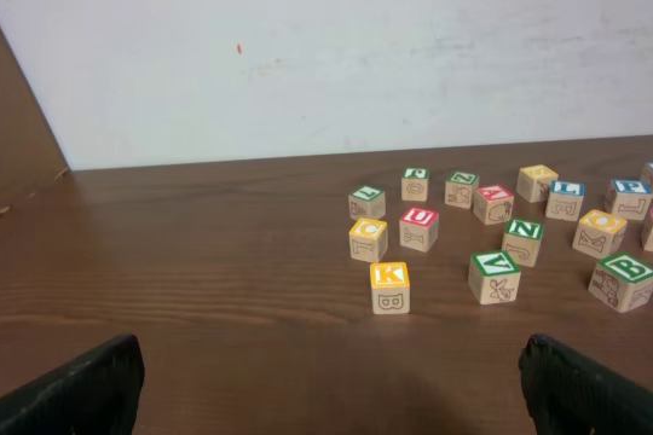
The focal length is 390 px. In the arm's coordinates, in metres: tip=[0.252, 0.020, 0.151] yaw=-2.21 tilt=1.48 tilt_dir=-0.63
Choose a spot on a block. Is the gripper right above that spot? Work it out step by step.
Block: pixel (624, 278)
Where the gripper would land: below the image
Offset right in the image: about 0.208 m
Offset up in the image: about 0.157 m
Image right, in the arm's axes = (cos(yaw), sin(yaw)) = (cos(-2.21), sin(-2.21)) = (-0.597, -0.803)
Image up, in the arm's axes = (-sin(yaw), cos(yaw)) = (0.803, -0.597)
Move = offset right * image right + offset up * image up = 0.208 * (-0.597, -0.803) + 0.157 * (0.803, -0.597) = (0.002, -0.261) m
New position = tip + move = (0.252, 0.020) + (0.002, -0.261) = (0.254, -0.241) m
Length of the move = sqrt(0.002^2 + (-0.261)^2) = 0.261 m
Lined up (within 0.02 m)? 0.261 >= 0.02, so no
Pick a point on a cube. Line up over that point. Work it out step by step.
Cube: pixel (600, 231)
Where the gripper would land: below the image
Offset right in the image: about 0.226 m
Offset up in the image: about 0.219 m
Image right, in the arm's axes = (cos(yaw), sin(yaw)) = (cos(-2.21), sin(-2.21)) = (-0.597, -0.803)
Image up, in the arm's axes = (-sin(yaw), cos(yaw)) = (0.803, -0.597)
Move = offset right * image right + offset up * image up = 0.226 * (-0.597, -0.803) + 0.219 * (0.803, -0.597) = (0.041, -0.312) m
New position = tip + move = (0.252, 0.020) + (0.041, -0.312) = (0.293, -0.292) m
Length of the move = sqrt(0.041^2 + (-0.312)^2) = 0.315 m
Lined up already (within 0.02 m)? 0.315 >= 0.02, so no
